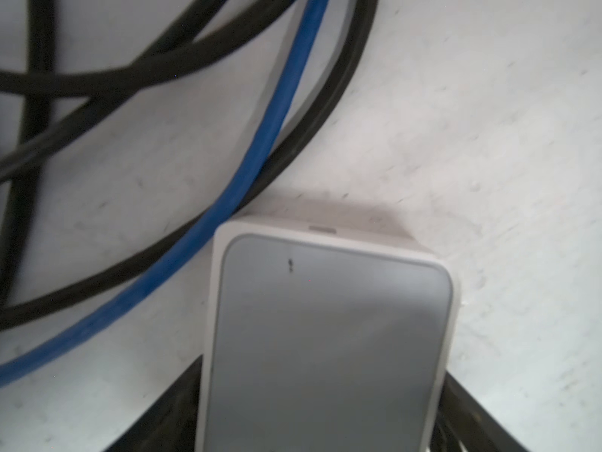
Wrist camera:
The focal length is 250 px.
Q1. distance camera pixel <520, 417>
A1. Close to 9.3 centimeters.

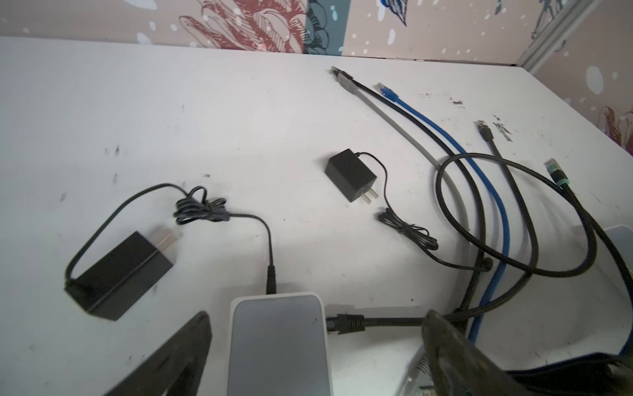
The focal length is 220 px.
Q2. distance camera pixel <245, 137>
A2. Close to 28.4 centimeters.

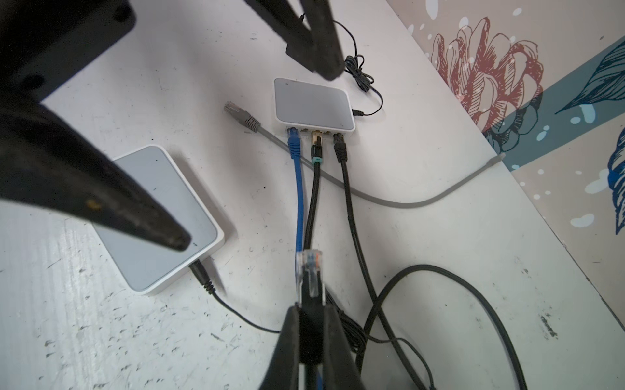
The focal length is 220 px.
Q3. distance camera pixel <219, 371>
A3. Close to 16.4 centimeters.

